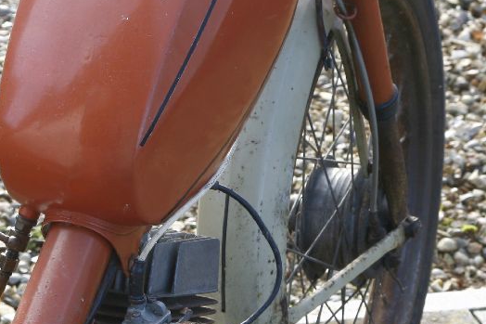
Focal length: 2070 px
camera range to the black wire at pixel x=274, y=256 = 1.80 m
